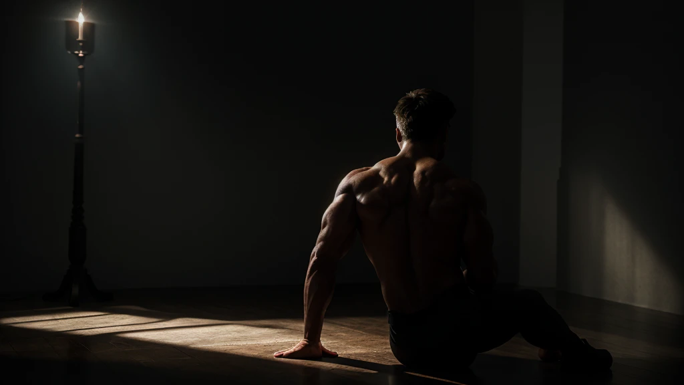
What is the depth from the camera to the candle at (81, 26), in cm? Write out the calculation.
Edges: (81, 9), (81, 40)
Real size across the line of sight ≈ 22.7 cm
Apparent size = 40 - 9 = 31 px
Focal length ≈ 750 px
Distance = focal length * real size / apparent size = 750 * 22.7 / 31 = 549.2 cm
